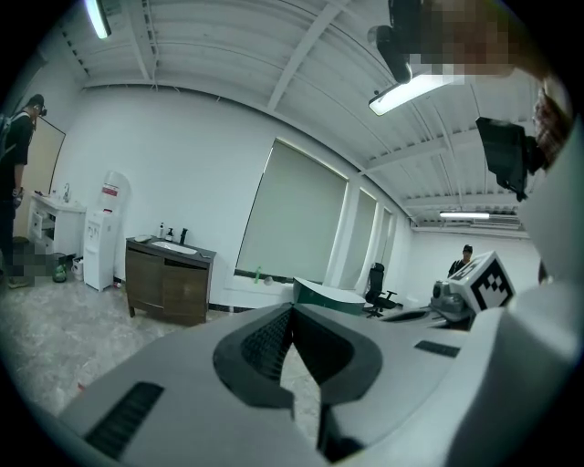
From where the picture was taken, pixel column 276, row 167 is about 2.0 m away.
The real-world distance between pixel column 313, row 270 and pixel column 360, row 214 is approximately 1.6 m.
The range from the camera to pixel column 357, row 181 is 2.6 m.
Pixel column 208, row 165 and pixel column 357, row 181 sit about 2.6 m from each other.
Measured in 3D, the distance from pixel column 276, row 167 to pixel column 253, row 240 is 1.2 m.
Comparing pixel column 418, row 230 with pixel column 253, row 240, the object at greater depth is pixel column 418, row 230.
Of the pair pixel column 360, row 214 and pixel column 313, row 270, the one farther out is pixel column 360, row 214.
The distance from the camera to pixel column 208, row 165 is 1.4 m.
